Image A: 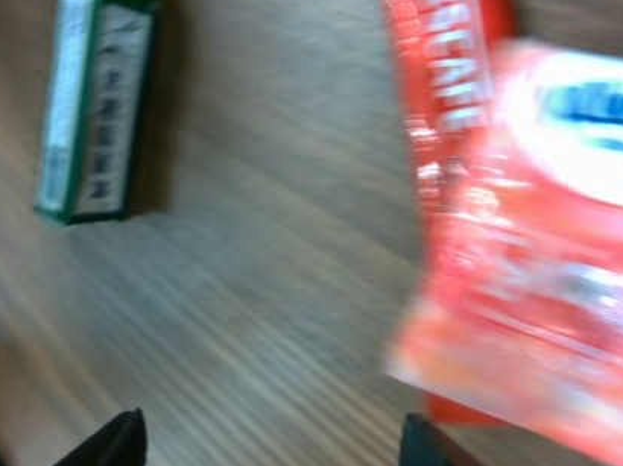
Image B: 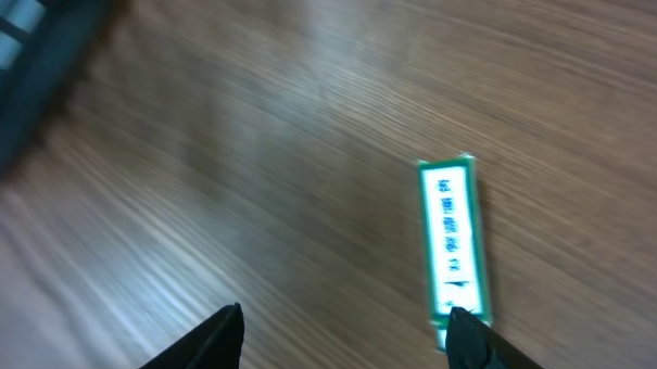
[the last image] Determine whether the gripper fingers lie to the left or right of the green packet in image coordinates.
left
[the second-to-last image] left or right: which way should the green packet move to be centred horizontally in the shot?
right
